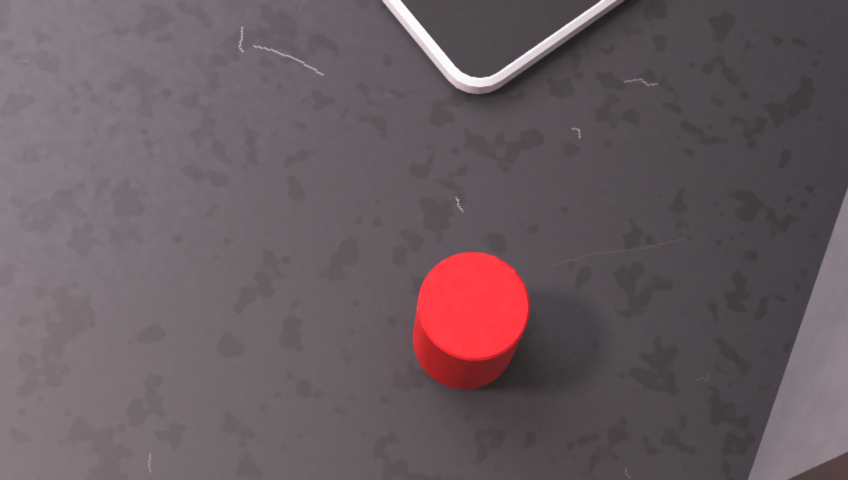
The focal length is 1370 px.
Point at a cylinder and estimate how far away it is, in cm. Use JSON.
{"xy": [469, 319], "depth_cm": 33.7}
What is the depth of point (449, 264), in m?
0.341
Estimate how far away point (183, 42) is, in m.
0.396
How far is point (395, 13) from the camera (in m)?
0.398
